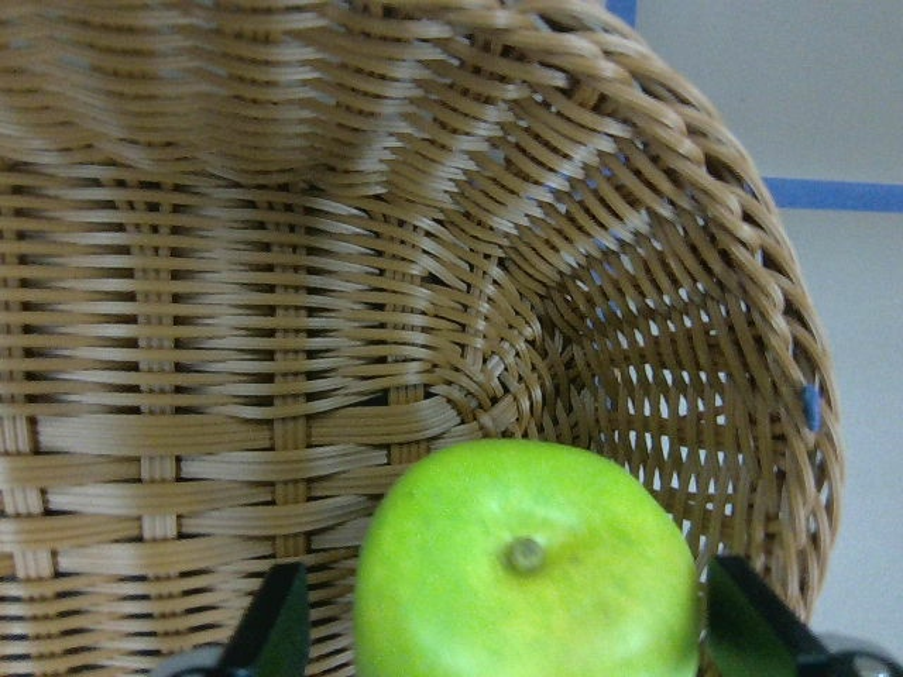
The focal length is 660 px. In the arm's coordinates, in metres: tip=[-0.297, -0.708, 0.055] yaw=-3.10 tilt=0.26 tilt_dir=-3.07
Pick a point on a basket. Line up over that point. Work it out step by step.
Basket: pixel (320, 243)
Where the gripper would land: (502, 574)
Offset right in the image ≈ -0.038 m
Offset up in the image ≈ 0.083 m
Image right, in the arm's axes = (cos(yaw), sin(yaw)) = (cos(-3.10), sin(-3.10)) = (-0.999, -0.042)
Image up, in the arm's axes = (-sin(yaw), cos(yaw)) = (0.042, -0.999)
Move = offset right × image right + offset up × image up = -0.038 × (-0.999, -0.042) + 0.083 × (0.042, -0.999) = (0.041, -0.081) m
Goal = tip + move = (-0.297, -0.708) + (0.041, -0.081) = (-0.256, -0.789) m
Length of the move = √(0.041² + (-0.081)²) = 0.091 m
Lined up to begin with (within 0.02 m)? 0.091 ≥ 0.02, so no
